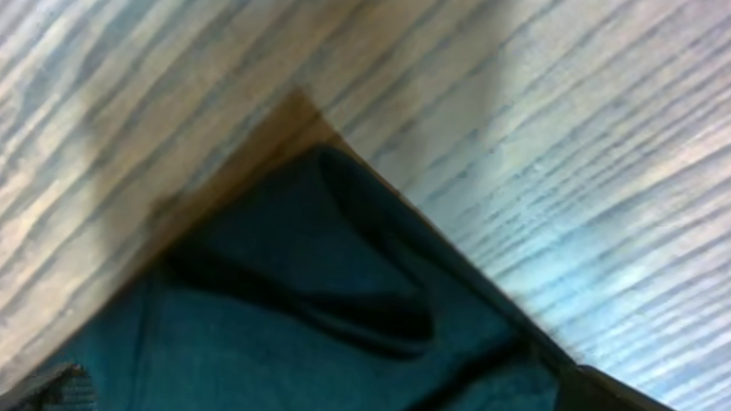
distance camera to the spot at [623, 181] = 5.5 inches
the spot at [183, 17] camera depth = 4.5 inches
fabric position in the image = [297, 379]
